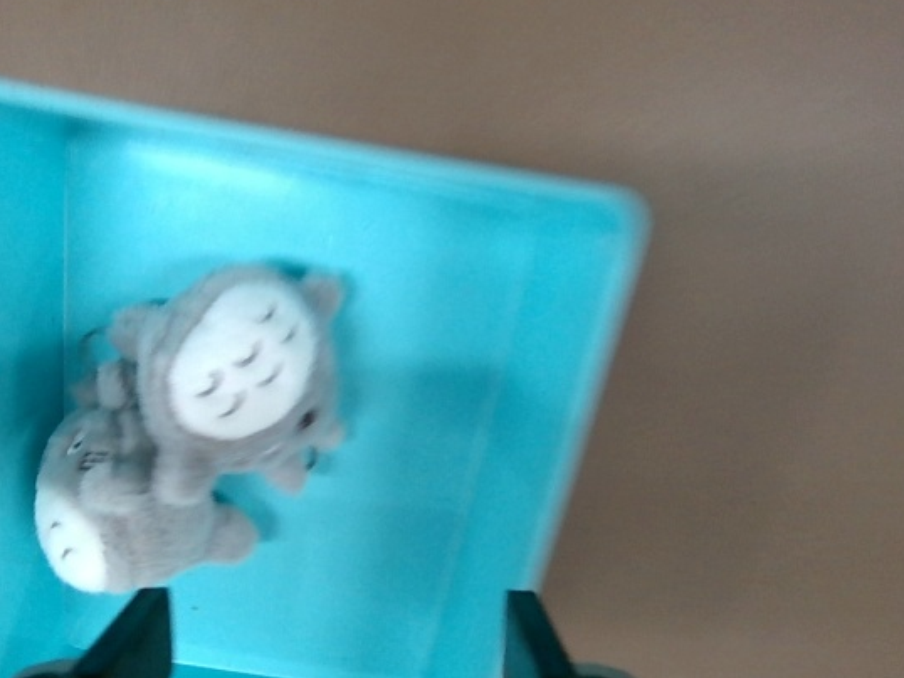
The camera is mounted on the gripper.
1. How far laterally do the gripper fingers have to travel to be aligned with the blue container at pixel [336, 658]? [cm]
Left by 1.5 cm.
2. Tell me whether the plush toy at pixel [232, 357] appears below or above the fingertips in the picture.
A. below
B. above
B.
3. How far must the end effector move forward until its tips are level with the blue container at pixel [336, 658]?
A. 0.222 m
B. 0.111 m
A.
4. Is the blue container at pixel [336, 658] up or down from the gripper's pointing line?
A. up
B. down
B.
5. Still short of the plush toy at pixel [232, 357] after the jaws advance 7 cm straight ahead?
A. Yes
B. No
A.
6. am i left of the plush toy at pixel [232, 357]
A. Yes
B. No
B.
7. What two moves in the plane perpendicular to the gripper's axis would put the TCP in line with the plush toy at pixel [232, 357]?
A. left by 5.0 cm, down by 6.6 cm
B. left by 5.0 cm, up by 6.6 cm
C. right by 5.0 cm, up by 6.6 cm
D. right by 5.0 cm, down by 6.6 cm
B.
